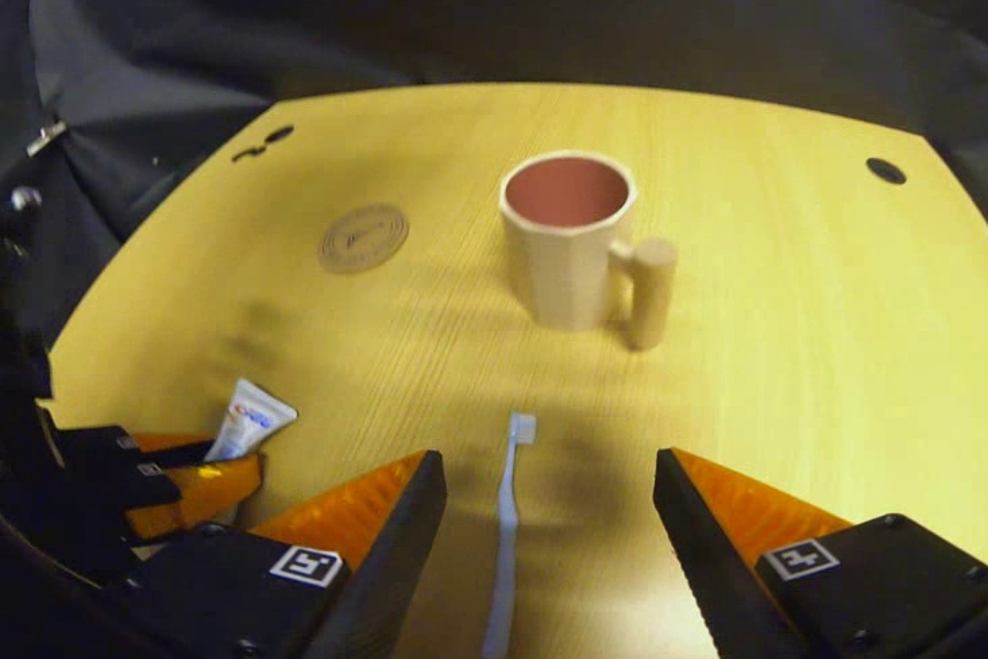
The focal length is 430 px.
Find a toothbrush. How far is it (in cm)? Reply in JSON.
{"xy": [501, 594], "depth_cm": 16.3}
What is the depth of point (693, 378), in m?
0.245
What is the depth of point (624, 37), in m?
0.465
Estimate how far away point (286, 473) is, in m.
0.218
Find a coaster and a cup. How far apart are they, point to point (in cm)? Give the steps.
Coaster: at (369, 232), depth ≈ 37.8 cm
Cup: at (567, 192), depth ≈ 27.3 cm
Gap across the image ≈ 17.6 cm
Depth gap = 37.8 - 27.3 = 10.5 cm
Straight-line distance = √(gap across the image² + depth gap²) = √(17.6² + 10.5²) = 20.5 cm
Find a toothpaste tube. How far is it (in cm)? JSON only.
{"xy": [261, 415], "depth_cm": 24.1}
